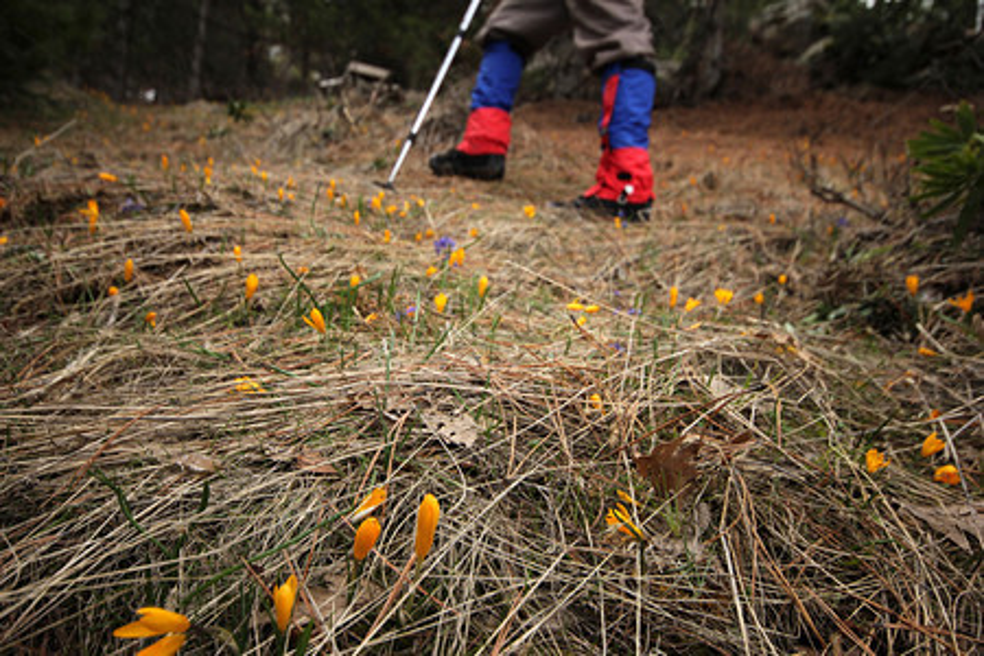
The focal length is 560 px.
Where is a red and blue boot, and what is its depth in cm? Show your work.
Location: (624, 143)
Opposite edges: (617, 215), (630, 62)
Apparent span = sqrt((630 - 617)^2 + (215 - 62)^2) = 154 px
Actual span: about 36.8 cm
Depth = focal length * actual span / apparent span = 560 * 36.8 / 154 = 133.8 cm
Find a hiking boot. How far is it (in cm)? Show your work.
Location: (613, 208)
Opposite edges: (571, 204), (648, 213)
Apparent span = sqrt((648 - 571)^2 + (213 - 204)^2) = 78 px
Actual span: about 19.2 cm
Depth = focal length * actual span / apparent span = 560 * 19.2 / 78 = 137.8 cm
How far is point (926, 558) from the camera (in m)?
0.49
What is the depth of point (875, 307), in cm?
91.6
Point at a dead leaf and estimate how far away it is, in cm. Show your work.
Location: (670, 464)
Opposite edges: (648, 479), (698, 447)
Apparent span = sqrt((698 - 648)^2 + (479 - 447)^2) = 59 px
Actual span: about 5.2 cm
Depth = focal length * actual span / apparent span = 560 * 5.2 / 59 = 49.4 cm
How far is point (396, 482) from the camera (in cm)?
49.0
